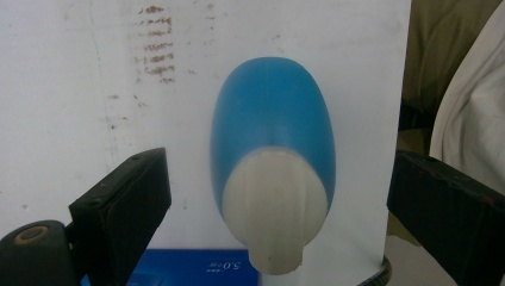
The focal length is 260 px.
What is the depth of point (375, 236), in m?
0.285
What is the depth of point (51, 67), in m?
0.261
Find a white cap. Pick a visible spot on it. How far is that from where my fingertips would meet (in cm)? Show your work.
Where the fingertips would meet: pixel (276, 158), depth ≈ 11.2 cm
White cap: pixel (274, 194), depth ≈ 7.3 cm
Ahead = object depth - fingertip depth = 7.3 - 11.2 = -3.9 cm
Right of the fingertips ≈ -0.4 cm
Down from the fingertips ≈ 0.8 cm
Total distance = sqrt(ahead^2 + right^2 + down^2) = sqrt((-3.9)^2 + (-0.4)^2 + 0.8^2) = 4.0 cm
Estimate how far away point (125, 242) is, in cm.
6.9
